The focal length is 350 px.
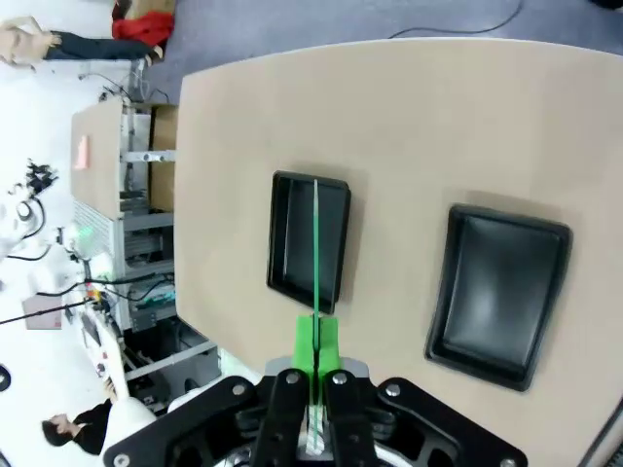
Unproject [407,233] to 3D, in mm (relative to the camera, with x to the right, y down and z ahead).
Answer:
(121, -12, 427)

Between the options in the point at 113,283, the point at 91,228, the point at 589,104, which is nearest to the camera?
the point at 589,104

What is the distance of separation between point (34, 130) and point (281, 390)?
3202 mm

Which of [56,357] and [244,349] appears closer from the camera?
[244,349]

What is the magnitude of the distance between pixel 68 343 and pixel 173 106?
230.1cm

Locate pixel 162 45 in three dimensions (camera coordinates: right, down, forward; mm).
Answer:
(-1218, -1615, 2324)

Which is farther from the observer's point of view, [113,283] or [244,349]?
[113,283]

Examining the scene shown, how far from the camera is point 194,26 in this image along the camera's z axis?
2.050m

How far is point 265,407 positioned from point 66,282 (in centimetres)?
178.7

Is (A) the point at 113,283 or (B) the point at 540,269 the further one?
(A) the point at 113,283

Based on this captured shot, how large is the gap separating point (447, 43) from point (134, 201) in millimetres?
2214

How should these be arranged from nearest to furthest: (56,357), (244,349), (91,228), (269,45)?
(244,349) < (269,45) < (91,228) < (56,357)

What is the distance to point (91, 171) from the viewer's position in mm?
1686

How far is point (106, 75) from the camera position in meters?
2.502

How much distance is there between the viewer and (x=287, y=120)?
524 mm

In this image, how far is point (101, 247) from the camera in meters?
1.687

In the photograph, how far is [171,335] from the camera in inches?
92.87

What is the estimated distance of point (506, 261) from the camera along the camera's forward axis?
34.8cm

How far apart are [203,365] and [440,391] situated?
2569 mm

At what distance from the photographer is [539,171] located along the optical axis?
0.311m

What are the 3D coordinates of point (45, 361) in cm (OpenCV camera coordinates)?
(-232.5, 103.1, 226.7)

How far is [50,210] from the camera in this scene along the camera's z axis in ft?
7.815

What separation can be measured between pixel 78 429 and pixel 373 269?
2694 millimetres
